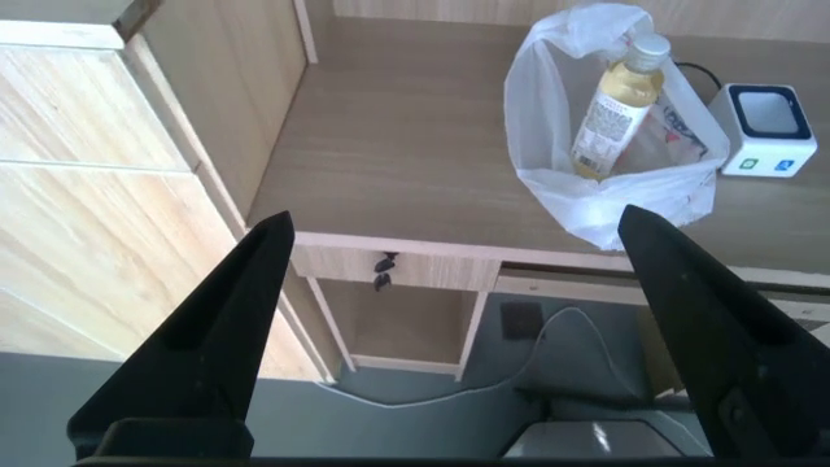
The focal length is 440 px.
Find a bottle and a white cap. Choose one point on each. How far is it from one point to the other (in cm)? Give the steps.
Bottle: pixel (629, 88), depth ≈ 43.8 cm
White cap: pixel (650, 51), depth ≈ 41.1 cm
Difference in the image plane ≈ 2.7 cm
Depth difference = 43.8 - 41.1 = 2.7 cm
Distance = √(difference in the image plane² + depth difference²) = √(2.7² + 2.7²) = 3.8 cm
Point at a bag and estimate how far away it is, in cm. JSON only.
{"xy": [662, 180], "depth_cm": 41.6}
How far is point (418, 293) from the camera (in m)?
1.078
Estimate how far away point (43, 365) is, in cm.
112.8
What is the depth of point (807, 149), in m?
0.510
